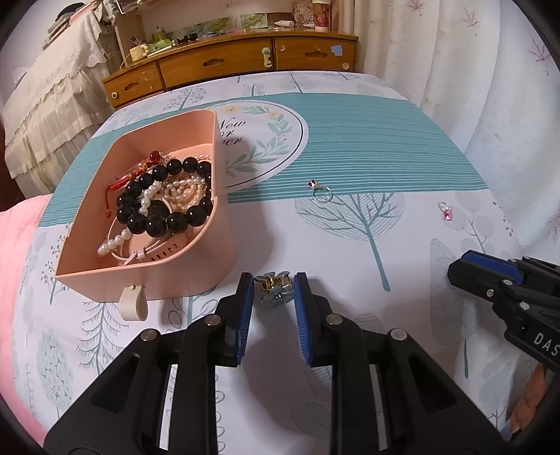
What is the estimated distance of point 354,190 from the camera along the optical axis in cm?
19.8

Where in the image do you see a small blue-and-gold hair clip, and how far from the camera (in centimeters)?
(275, 291), 13.8 centimeters

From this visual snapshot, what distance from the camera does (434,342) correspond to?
10.9cm

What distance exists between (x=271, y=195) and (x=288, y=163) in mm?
48

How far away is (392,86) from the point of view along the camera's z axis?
1.854 feet

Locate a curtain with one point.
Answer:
(490, 70)

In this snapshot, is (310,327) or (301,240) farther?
(301,240)

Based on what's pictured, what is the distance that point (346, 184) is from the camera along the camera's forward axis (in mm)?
202

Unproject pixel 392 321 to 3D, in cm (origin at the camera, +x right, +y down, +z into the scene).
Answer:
(8.3, 7.1, 12.5)

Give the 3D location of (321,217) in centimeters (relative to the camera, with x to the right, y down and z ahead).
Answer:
(3.9, -0.3, 18.1)

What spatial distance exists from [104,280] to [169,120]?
0.197 m

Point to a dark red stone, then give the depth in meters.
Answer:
(313, 184), 0.199 meters

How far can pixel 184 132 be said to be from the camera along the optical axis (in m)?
0.237

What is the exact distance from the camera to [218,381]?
11.0cm

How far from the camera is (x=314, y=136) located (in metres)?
0.253

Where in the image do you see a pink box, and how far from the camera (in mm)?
(224, 245), 136 mm

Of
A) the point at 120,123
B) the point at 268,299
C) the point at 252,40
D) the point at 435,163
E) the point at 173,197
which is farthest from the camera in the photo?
the point at 252,40

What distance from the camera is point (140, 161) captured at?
245 mm

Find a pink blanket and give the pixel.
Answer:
(18, 263)

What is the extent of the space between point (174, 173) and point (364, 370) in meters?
0.220

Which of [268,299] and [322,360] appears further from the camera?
[268,299]

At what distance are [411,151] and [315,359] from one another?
277 mm
